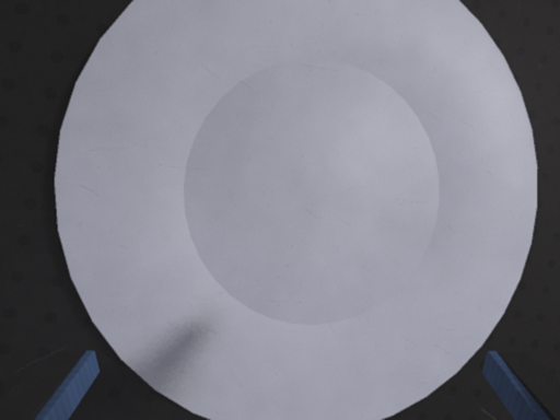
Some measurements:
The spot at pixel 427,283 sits 19.9 cm from the camera.
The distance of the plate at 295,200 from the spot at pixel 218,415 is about 11.6 cm.
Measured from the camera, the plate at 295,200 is 18.5 cm away.
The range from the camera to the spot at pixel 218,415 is 16.9 cm.
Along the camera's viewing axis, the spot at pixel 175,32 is 16.0 cm out.
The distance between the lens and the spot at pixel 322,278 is 19.0 cm.
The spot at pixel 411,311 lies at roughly 19.7 cm from the camera.
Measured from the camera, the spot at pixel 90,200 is 15.5 cm away.
